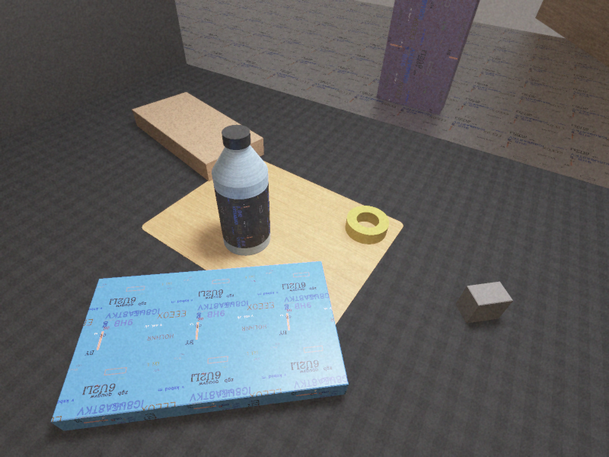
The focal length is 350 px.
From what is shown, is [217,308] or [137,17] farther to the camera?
[137,17]

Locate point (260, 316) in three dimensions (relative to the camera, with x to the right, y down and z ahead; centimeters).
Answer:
(-4.6, 9.3, 37.3)

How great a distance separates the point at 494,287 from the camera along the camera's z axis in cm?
39.8

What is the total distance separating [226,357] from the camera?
34.0cm

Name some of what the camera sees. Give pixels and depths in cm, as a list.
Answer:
- bottle [242,193]: 39.1 cm
- box [189,130]: 61.6 cm
- block [483,302]: 38.3 cm

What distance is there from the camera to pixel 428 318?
1.346 ft

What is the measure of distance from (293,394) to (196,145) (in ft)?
1.391

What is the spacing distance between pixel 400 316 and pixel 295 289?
12.7cm

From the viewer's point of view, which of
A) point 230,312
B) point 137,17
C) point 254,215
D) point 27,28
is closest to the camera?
point 230,312

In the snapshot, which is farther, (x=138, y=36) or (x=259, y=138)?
(x=138, y=36)

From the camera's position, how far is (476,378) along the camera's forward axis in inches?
14.29

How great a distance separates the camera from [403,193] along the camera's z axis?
0.575 metres

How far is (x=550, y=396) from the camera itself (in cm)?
35.3

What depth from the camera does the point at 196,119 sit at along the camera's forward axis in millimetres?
644

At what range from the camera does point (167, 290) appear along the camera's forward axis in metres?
0.391

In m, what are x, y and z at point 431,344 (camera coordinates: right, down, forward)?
(0.140, 0.128, 0.387)

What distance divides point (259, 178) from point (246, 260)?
121mm

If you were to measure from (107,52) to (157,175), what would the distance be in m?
0.371
